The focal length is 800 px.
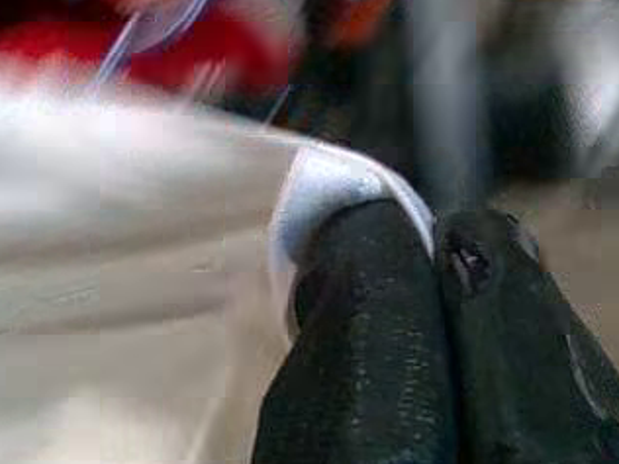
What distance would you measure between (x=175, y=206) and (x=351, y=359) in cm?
4.7

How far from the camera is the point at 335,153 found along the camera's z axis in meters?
0.10

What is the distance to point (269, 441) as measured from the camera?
0.06 metres

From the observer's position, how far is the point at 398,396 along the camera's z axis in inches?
2.47

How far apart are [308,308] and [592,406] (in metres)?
0.03

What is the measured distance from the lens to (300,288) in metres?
0.08

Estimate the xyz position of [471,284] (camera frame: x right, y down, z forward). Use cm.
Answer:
(1.5, 0.5, 7.5)

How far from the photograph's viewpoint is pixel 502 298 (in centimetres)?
7.1

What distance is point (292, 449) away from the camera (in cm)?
6.2

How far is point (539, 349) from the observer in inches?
2.59

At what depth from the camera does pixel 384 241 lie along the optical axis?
0.266 ft

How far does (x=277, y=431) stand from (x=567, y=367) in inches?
0.94

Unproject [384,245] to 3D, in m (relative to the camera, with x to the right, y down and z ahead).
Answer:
(0.008, 0.001, 0.080)

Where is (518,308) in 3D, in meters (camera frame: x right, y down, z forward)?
(0.018, 0.007, 0.070)

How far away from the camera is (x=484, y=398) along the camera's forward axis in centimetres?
6.4
